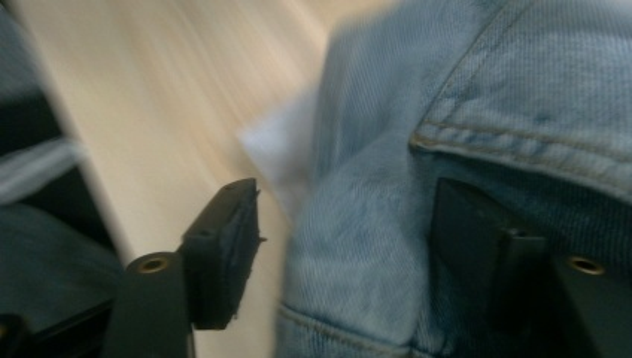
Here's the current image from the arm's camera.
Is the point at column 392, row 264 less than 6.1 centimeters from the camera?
No.
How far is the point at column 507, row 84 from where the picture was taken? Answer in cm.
Depth: 9.0 centimeters.
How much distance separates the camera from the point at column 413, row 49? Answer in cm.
About 12.0 centimeters.
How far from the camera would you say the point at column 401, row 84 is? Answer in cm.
It's 12.2 centimeters away.
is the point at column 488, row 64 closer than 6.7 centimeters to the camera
No.
